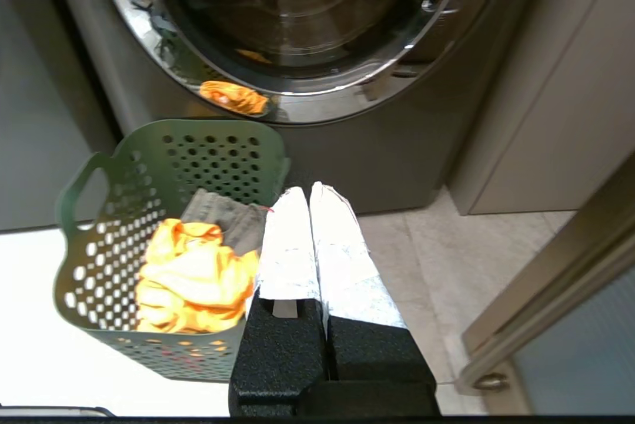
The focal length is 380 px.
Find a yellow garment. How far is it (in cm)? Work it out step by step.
Pixel: (231, 96)
Opposite edges: (200, 87), (264, 106)
Apparent size = √((264 - 200)² + (106 - 87)²) = 67 px
Physical size ≈ 10.8 cm
Distance from the camera = focal length · physical size / apparent size = 380 · 10.8 / 67 = 61.3 cm
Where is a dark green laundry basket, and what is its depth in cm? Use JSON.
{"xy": [182, 155], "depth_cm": 71.2}
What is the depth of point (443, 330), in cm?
72.9
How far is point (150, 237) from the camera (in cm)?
72.2
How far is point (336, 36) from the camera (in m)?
0.63
